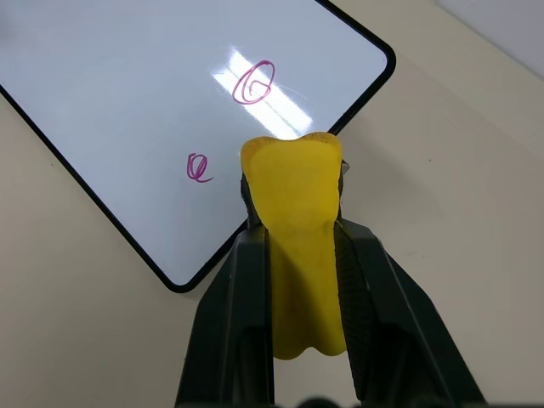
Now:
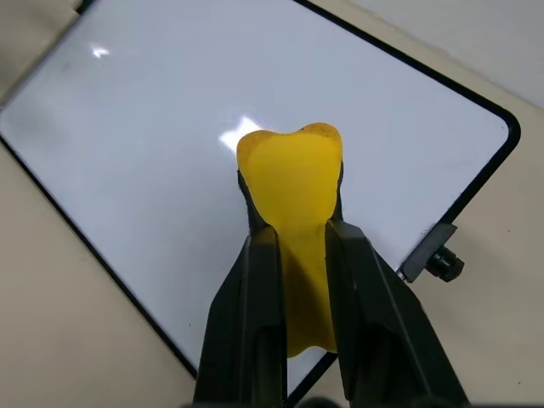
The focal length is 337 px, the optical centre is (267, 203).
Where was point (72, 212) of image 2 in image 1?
[39, 126]
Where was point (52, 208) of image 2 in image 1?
[22, 123]
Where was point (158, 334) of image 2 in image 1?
[111, 223]
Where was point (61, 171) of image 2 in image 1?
[27, 90]
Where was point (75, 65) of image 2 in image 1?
out of view
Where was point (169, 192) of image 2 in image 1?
[117, 110]
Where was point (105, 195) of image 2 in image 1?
[65, 112]
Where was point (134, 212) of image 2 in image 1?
[90, 127]
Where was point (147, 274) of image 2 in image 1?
[101, 177]
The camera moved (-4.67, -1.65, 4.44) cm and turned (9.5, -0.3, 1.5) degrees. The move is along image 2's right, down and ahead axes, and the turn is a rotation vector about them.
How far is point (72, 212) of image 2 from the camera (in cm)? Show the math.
Same point in image 1: (39, 126)
Lens distortion: small
Corrected for the turn = (39, 126) rotated by (-9.5, 0.3, -1.5) degrees = (45, 189)
Disparity in x = 45 - 72 = -27 px
Pixels from centre = 45 - 267 = -222 px
Depth = (focal length * move right - pixels from centre * move ahead) / disparity = (337 * (-4.67) - (-222) * 4.44) / (-27) = (-1573.79 - (-985.68)) / (-27) = -588.11 / (-27) = 21.8 cm
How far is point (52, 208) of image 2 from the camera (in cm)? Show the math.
Same point in image 1: (22, 123)
Lens distortion: small
Corrected for the turn = (22, 123) rotated by (-9.5, 0.3, -1.5) degrees = (29, 187)
Disparity in x = 29 - 52 = -23 px
Pixels from centre = 29 - 267 = -238 px
Depth = (focal length * move right - pixels from centre * move ahead) / disparity = (337 * (-4.67) - (-238) * 4.44) / (-23) = (-1573.79 - (-1056.72)) / (-23) = -517.07 / (-23) = 22.5 cm
